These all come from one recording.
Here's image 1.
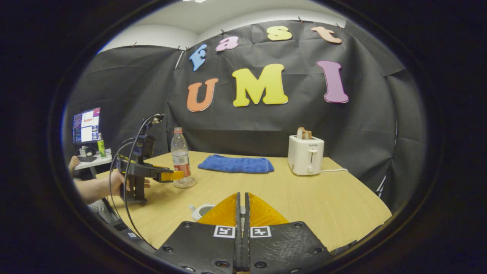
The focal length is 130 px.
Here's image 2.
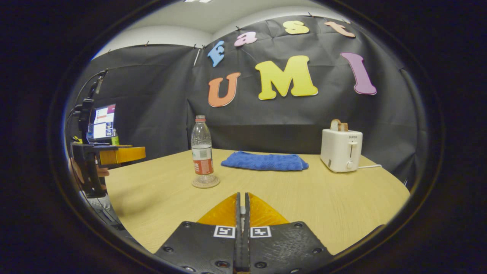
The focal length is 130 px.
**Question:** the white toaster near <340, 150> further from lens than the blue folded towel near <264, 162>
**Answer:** No

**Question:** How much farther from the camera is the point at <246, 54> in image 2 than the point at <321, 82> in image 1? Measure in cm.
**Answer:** 22.1 cm

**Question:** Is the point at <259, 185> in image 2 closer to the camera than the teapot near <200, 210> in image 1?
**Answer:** No

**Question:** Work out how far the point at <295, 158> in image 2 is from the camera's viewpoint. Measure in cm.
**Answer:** 50.1 cm

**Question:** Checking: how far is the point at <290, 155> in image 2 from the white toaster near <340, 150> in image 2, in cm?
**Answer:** 24.9 cm

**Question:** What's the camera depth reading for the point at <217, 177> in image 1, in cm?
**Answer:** 46.0 cm

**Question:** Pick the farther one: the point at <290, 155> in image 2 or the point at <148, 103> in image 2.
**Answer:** The point at <148, 103> in image 2

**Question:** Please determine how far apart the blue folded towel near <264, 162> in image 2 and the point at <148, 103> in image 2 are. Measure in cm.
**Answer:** 111.9 cm

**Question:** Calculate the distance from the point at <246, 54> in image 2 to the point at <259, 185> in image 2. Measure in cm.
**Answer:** 98.8 cm

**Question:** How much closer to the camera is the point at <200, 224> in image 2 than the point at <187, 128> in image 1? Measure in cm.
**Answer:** 87.1 cm

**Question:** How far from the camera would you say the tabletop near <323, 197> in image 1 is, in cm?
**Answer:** 26.5 cm

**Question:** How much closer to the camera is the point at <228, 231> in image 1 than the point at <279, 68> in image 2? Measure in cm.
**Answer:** 53.7 cm

